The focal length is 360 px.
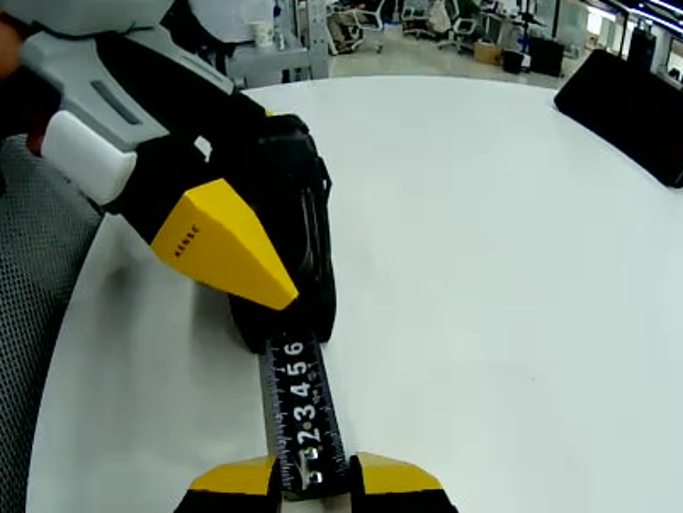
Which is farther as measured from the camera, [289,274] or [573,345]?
[573,345]

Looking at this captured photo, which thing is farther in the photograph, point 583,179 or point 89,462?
point 583,179

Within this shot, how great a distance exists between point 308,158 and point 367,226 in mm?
98

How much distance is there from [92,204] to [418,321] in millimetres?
265

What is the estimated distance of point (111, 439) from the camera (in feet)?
0.387

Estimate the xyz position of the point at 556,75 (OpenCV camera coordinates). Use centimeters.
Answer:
(289.6, -244.3, 374.0)

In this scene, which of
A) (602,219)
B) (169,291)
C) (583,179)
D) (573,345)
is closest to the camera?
(573,345)

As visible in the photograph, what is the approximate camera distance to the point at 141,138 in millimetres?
96

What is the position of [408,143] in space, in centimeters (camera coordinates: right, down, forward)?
(6.1, -10.2, 31.1)

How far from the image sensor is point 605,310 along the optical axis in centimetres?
17.0

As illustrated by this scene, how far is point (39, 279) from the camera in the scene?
0.582 feet

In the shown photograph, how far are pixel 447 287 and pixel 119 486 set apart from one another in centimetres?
18.1

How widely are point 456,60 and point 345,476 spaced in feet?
15.015

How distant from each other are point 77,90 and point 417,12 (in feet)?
18.504

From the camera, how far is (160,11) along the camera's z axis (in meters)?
0.132

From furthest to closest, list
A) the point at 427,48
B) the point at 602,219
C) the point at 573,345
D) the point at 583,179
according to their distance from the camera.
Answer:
the point at 427,48
the point at 583,179
the point at 602,219
the point at 573,345

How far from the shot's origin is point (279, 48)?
0.944 m

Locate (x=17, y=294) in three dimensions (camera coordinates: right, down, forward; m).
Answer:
(-0.201, 0.019, 0.157)

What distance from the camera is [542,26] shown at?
380.5 centimetres

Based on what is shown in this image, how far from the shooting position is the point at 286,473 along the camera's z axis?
104 mm

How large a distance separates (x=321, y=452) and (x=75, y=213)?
255mm

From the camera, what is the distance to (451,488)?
109 mm

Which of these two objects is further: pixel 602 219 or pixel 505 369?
pixel 602 219
